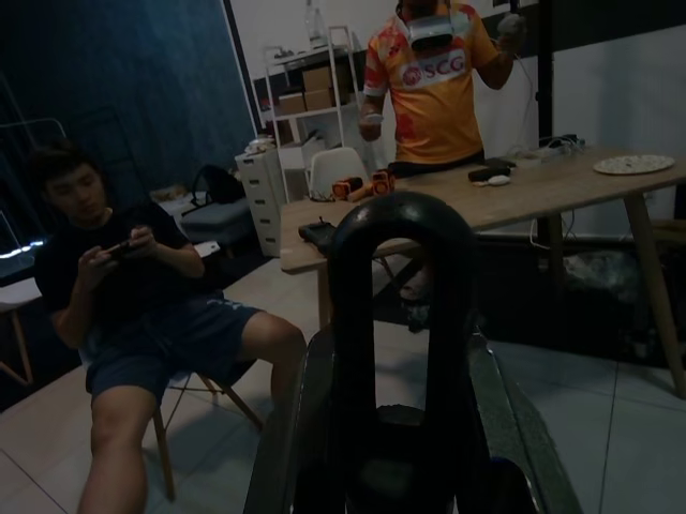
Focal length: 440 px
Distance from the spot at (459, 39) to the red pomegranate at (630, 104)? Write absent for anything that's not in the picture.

absent

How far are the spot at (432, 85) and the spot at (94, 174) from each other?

107.6 cm

